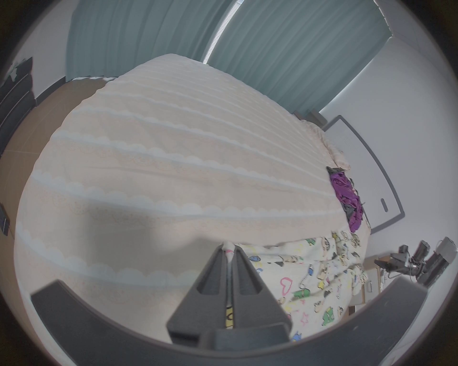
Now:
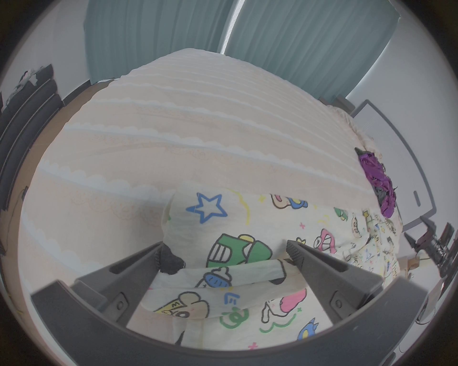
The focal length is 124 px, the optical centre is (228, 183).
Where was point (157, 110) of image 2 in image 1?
[144, 162]
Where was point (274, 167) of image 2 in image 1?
[265, 223]
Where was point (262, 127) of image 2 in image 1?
[252, 174]
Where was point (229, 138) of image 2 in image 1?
[225, 200]
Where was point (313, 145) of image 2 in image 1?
[293, 182]
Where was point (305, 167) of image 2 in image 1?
[288, 212]
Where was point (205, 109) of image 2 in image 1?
[198, 159]
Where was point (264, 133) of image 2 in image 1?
[254, 182]
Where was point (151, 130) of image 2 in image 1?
[145, 198]
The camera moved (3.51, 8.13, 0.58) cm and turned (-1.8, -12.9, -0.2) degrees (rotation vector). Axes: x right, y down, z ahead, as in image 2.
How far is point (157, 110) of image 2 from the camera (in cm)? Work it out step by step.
Same point in image 1: (144, 162)
Lens distortion: too large to triangulate
Depth ≈ 15.9 cm
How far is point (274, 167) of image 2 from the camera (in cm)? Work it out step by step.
Same point in image 1: (265, 223)
Lens distortion: small
With the camera's turn undone = (265, 223) rotated by (1.8, 12.9, 0.2) degrees = (297, 223)
Shift in y = 223 - 167 = 56 px
Pixels from centre = 223 - 183 = 40 px
Depth = (focal length · move down - pixels from centre · move ahead) / shift = (124 · 8.13 - 40 · 0.58) / 56 = (1008.12 - 23.2) / 56 = 984.92 / 56 = 17.6 cm
